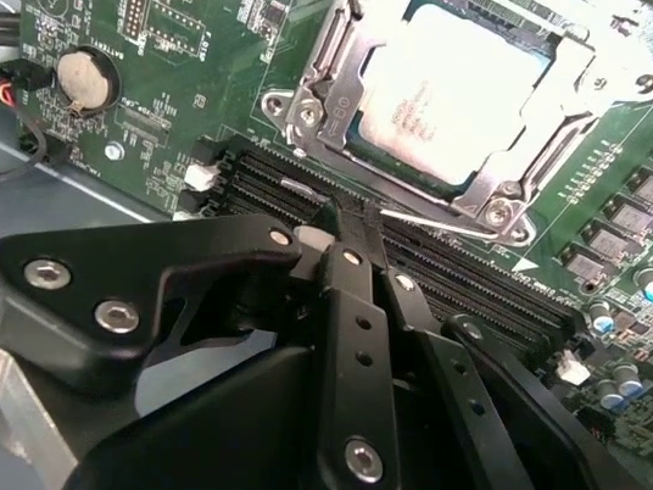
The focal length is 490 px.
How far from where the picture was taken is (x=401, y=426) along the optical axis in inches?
3.22

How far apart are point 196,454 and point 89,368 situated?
0.062 feet

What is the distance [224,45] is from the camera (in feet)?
0.515

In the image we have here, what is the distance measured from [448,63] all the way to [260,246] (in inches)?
3.10

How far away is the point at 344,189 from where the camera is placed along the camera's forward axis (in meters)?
0.172

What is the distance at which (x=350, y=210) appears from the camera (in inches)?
5.85

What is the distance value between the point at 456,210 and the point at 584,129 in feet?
0.143

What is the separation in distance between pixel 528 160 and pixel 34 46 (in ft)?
0.574

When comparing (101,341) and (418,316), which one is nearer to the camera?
(101,341)

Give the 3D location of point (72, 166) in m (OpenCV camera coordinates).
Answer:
(-0.104, -0.032, 0.194)

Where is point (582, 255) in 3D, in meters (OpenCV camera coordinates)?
(0.083, 0.003, 0.158)

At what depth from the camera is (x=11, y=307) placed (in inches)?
2.49

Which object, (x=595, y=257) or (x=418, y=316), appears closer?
(x=418, y=316)

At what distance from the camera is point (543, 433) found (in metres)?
0.096

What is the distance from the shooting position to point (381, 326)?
9.5 cm

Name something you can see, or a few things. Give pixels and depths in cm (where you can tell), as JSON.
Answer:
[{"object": "coin battery", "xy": [87, 79], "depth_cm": 16.7}, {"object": "cpu cover", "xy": [335, 77], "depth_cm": 14.8}, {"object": "thin wire lever", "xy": [429, 222]}]

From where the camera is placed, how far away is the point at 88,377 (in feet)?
0.214

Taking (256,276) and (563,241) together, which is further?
(563,241)
